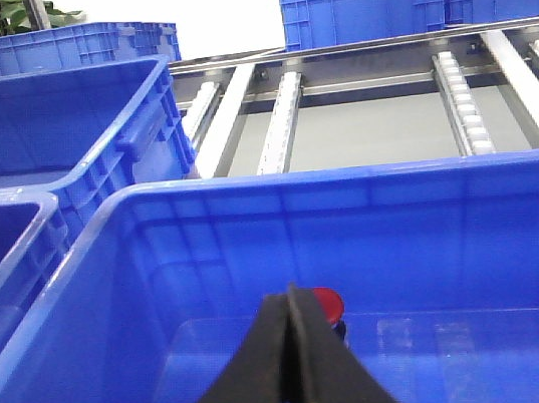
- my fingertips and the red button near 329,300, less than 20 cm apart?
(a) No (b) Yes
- a
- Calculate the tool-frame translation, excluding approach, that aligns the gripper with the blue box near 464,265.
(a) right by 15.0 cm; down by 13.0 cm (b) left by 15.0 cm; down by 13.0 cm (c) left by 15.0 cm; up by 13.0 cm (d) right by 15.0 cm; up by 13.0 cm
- a
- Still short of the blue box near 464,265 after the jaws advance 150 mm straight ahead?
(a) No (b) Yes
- b
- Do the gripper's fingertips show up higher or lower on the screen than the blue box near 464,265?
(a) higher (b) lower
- b
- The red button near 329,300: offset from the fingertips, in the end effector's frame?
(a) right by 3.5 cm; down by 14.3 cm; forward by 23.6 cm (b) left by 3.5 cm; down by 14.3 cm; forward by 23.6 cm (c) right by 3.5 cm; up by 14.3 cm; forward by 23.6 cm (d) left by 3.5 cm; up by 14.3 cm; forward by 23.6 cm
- a
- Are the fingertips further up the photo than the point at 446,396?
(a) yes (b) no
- a
